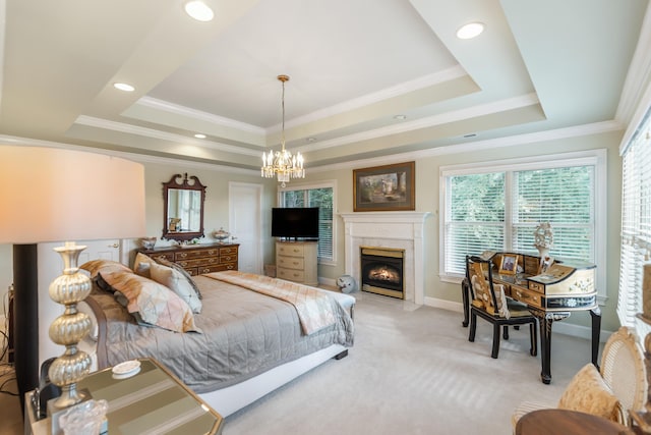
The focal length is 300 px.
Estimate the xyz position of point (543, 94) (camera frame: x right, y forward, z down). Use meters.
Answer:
(1.84, 2.54, -1.04)

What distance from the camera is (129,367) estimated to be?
5.08 feet

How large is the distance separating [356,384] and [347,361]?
1.36 feet

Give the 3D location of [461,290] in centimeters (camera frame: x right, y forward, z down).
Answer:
(199, 443, 107)

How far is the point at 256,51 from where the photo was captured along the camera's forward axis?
8.99ft

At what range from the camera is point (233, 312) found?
94.1 inches

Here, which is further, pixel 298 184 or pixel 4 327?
pixel 298 184

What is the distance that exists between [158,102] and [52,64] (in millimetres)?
1819

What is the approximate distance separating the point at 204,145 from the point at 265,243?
2.71 meters

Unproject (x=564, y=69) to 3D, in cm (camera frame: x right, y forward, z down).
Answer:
(166, 210, -103)

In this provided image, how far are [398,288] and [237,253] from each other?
3041 millimetres

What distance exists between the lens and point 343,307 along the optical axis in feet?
9.98

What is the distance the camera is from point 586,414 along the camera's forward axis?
116 centimetres

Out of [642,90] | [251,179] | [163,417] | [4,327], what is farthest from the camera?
[251,179]

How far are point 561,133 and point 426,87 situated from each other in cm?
176

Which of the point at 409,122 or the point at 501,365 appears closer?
the point at 501,365

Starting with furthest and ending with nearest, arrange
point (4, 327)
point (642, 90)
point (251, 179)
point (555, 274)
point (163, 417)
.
point (251, 179) → point (4, 327) → point (555, 274) → point (642, 90) → point (163, 417)

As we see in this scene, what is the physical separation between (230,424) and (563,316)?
111 inches

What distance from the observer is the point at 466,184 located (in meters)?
4.39

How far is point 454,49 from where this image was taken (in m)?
2.28

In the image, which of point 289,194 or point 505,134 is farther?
point 289,194

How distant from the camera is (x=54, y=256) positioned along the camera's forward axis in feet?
6.54

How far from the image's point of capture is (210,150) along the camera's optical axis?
198 inches
